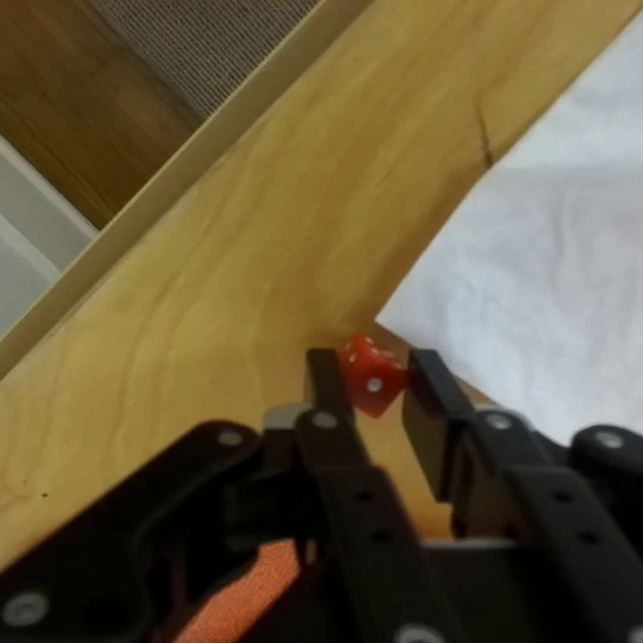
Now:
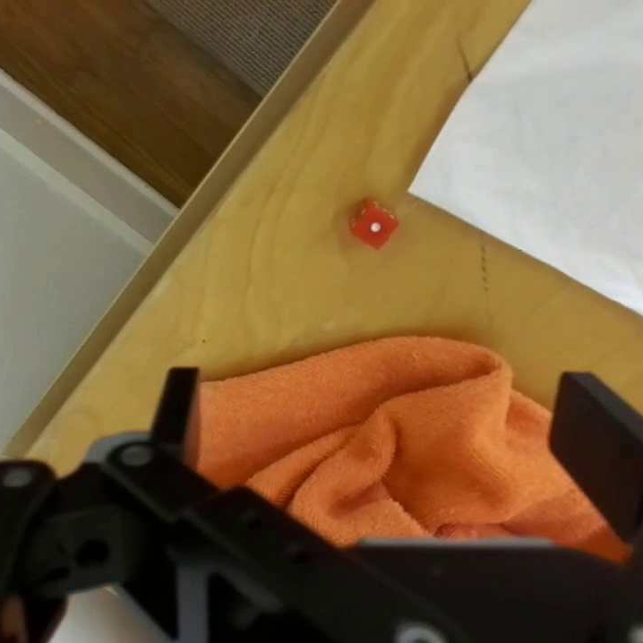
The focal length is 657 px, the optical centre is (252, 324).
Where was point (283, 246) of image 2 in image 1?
[176, 374]
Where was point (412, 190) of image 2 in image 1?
[382, 319]
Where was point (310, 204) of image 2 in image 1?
[223, 318]
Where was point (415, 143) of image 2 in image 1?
[394, 248]
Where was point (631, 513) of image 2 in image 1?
on the gripper
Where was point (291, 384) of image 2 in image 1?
hidden
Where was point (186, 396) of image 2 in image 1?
on the gripper
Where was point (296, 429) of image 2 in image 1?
out of view
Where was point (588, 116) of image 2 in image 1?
out of view
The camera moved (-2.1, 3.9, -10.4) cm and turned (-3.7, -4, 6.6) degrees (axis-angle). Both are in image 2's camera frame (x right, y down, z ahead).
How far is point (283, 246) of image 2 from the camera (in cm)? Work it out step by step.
Same point in image 1: (176, 374)
Lens distortion: small
Corrected for the turn = (176, 374) rotated by (3.7, 4, -6.6) degrees = (226, 337)
Parallax in y = 337 - 246 = 91 px
Pixels from centre = 337 - 324 = 13 px
Depth = (focal length * move down - pixels from centre * move ahead) / parallax = (657 * 3.9 - 13 * (-10.4)) / 91 = (2562.3 - (-135.2)) / 91 = 2697.5 / 91 = 29.6 cm
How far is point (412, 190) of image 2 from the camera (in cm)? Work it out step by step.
Same point in image 1: (382, 319)
Lens distortion: small
Corrected for the turn = (382, 319) rotated by (3.7, 4, -6.6) degrees = (427, 258)
Parallax in y = 258 - 190 = 68 px
Pixels from centre = 258 - 324 = -66 px
Depth = (focal length * move down - pixels from centre * move ahead) / parallax = (657 * 3.9 - (-66) * (-10.4)) / 68 = (2562.3 - 686.4) / 68 = 1875.9 / 68 = 27.6 cm
